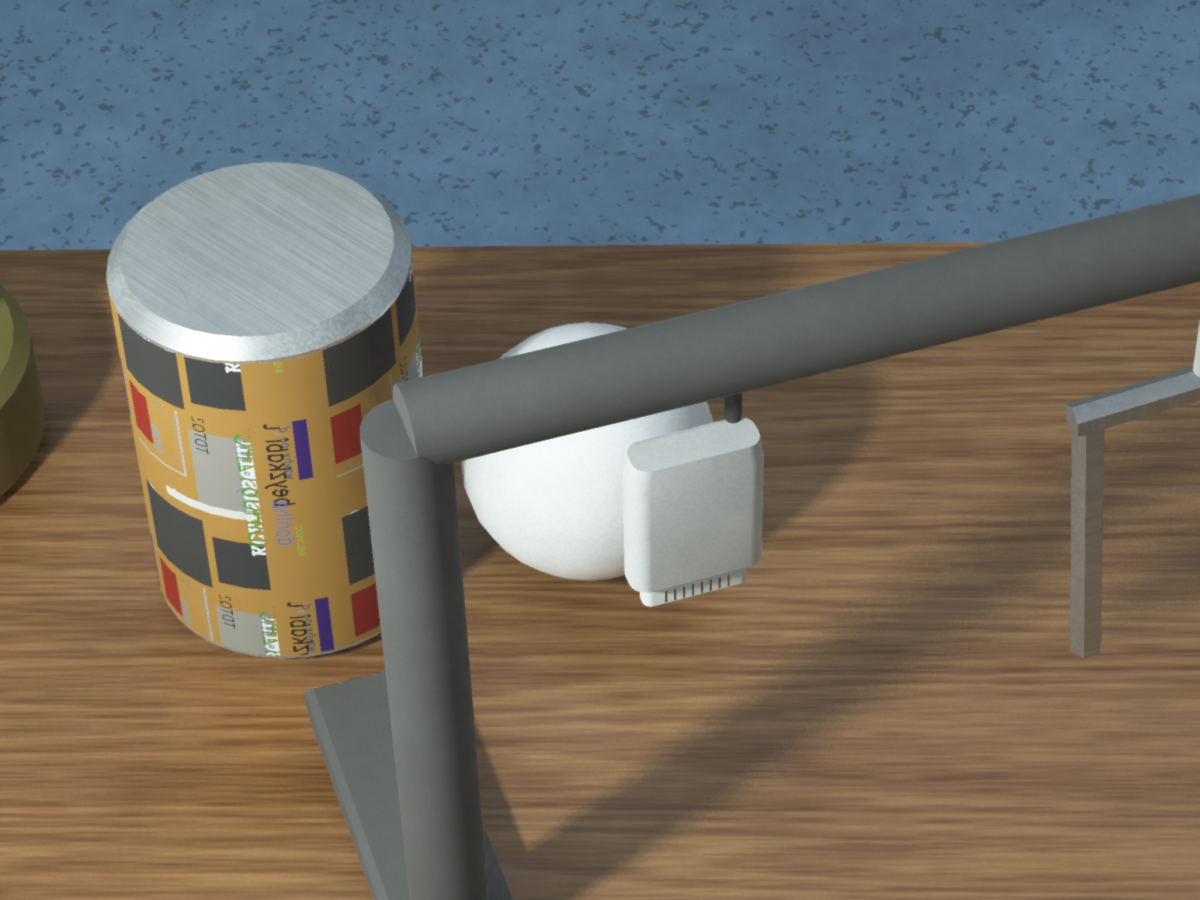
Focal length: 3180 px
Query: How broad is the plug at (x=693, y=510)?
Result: 31 mm
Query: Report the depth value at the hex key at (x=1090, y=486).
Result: 711 mm
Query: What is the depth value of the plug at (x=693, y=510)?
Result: 666 mm
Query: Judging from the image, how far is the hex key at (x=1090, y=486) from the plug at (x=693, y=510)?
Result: 101 mm
